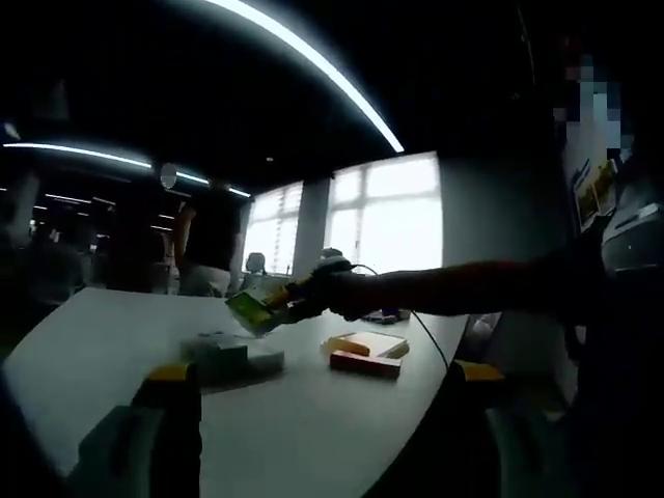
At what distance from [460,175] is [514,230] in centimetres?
94.3

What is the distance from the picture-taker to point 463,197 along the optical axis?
2.162 meters

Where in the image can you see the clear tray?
[267, 361]

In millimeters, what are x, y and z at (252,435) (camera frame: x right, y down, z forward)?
(-80, 182, 166)

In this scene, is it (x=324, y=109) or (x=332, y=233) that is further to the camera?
(x=332, y=233)

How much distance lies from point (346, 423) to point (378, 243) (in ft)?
9.162

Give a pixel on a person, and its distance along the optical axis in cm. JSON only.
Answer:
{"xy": [202, 244], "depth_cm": 122.3}

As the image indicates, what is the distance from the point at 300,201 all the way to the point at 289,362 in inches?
148.02

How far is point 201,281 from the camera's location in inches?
48.33

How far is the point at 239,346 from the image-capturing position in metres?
0.300

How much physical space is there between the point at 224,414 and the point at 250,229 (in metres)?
5.092

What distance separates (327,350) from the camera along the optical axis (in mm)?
498

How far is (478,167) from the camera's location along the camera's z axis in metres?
2.023

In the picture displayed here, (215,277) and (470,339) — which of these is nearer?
(470,339)

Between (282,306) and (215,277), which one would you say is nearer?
(282,306)

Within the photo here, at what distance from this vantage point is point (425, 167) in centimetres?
252.2

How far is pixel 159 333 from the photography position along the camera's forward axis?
0.378 m

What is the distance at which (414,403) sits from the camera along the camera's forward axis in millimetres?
258

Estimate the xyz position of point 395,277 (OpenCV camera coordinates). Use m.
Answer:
(0.121, 0.029, 0.384)
